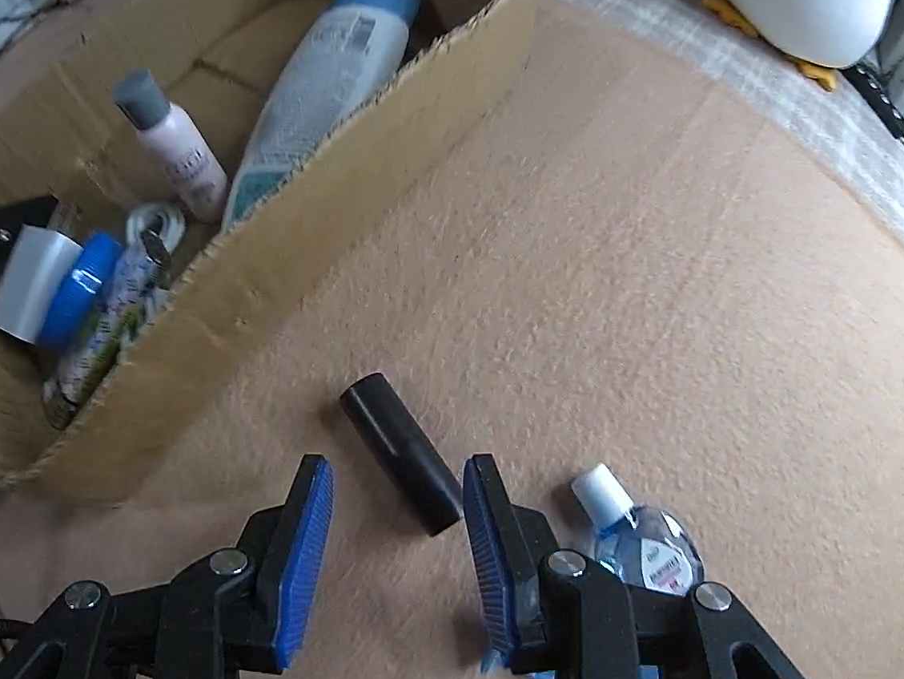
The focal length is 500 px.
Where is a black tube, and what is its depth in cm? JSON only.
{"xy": [400, 463], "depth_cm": 14.2}
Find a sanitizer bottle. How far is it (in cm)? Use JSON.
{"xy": [639, 543], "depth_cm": 12.5}
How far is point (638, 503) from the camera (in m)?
0.14
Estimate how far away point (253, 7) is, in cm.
22.8
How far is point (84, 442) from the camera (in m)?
0.11
